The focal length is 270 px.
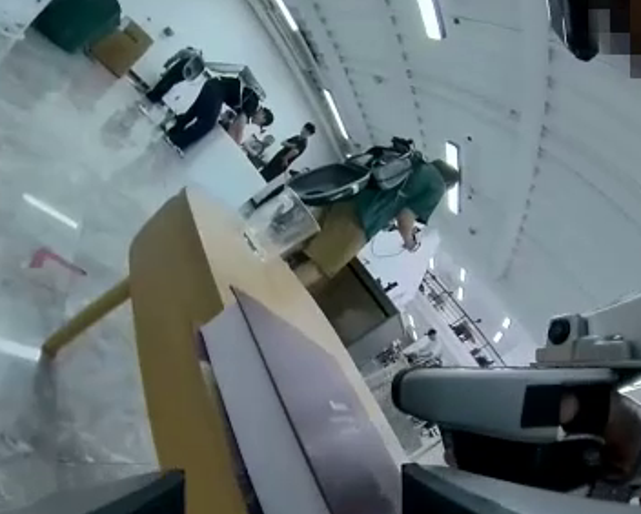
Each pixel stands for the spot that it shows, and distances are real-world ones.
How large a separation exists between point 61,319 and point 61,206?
1.564ft

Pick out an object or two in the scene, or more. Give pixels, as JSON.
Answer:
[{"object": "book", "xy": [315, 432]}]

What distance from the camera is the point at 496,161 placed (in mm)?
3124

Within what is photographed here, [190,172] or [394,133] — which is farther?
[394,133]

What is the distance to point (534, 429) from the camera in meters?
0.084

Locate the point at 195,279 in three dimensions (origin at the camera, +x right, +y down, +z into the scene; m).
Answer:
(-0.100, 0.015, 0.211)

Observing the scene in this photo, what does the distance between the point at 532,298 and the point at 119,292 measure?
4.923 meters

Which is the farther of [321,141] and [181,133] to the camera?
[321,141]

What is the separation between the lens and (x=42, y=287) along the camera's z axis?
0.480 metres

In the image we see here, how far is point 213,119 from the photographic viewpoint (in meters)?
3.099

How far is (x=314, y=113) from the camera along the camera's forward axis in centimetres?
603.1

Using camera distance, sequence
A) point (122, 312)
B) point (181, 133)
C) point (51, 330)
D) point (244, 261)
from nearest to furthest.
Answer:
point (244, 261)
point (51, 330)
point (122, 312)
point (181, 133)

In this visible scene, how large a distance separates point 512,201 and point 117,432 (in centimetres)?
388.9

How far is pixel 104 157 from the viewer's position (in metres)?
1.264

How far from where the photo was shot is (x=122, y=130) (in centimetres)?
185.6

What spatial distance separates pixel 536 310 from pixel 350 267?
3704 mm

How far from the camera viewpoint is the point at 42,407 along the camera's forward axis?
319 mm

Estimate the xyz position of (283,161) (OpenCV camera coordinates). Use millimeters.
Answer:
(-611, -1649, 4807)
